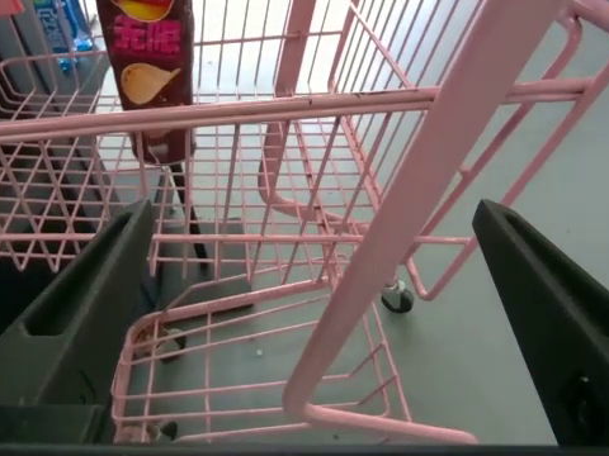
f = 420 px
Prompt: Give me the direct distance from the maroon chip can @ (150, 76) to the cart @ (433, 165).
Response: 23.7 cm

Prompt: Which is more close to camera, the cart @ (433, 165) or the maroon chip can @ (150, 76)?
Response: The cart

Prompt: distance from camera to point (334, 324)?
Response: 35.5 cm

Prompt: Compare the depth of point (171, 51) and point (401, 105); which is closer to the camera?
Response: Point (401, 105)

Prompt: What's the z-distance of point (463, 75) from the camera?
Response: 18.7 cm

